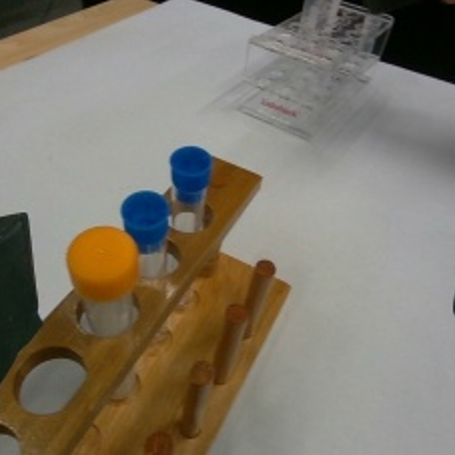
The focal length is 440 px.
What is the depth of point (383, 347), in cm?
25.4
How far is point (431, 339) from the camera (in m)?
0.260
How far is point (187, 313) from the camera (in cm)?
24.3
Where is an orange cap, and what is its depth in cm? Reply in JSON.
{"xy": [103, 257], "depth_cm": 12.6}
